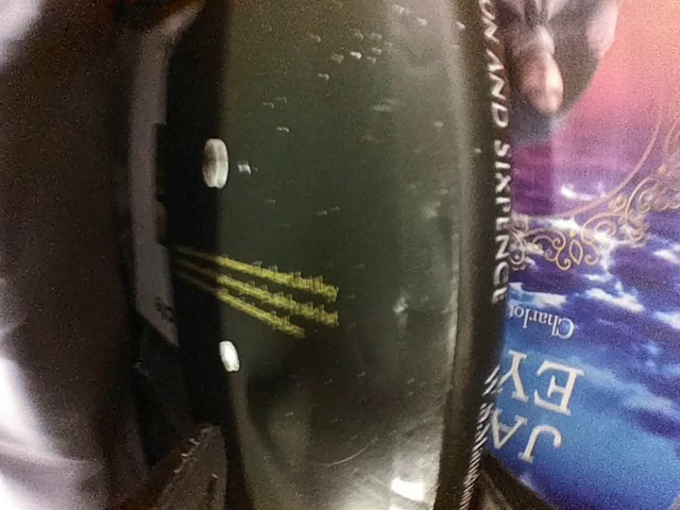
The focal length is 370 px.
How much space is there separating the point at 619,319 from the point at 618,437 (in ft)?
0.102

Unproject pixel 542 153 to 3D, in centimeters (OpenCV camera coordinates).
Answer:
(5.0, -2.4, 7.5)

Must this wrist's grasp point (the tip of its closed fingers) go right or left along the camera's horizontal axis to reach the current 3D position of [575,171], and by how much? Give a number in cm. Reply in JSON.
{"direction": "right", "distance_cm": 5.3}

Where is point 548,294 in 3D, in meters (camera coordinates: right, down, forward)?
(0.053, 0.009, 0.078)

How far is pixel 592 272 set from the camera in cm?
6.9

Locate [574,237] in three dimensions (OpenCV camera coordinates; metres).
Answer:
(0.056, -0.004, 0.072)

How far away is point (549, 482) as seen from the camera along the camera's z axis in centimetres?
7.7

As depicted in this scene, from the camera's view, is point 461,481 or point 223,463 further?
point 223,463

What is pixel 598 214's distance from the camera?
2.63 inches

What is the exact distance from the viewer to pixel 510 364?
0.087 meters

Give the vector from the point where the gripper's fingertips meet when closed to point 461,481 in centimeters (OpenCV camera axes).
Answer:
(2.6, -0.3, -2.9)

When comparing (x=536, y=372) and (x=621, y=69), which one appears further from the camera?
(x=536, y=372)

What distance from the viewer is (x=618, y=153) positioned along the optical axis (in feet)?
0.200

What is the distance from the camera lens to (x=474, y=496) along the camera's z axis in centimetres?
6.4

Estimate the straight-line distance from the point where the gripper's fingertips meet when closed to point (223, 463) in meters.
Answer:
0.036

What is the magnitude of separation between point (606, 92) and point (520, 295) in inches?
2.12

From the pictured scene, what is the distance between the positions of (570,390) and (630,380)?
0.016 metres

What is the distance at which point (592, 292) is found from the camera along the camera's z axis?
7.0cm

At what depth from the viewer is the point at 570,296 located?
0.074 meters

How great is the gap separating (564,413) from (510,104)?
0.262 feet

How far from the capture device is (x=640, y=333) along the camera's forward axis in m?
0.061

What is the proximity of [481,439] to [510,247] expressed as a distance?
0.152ft
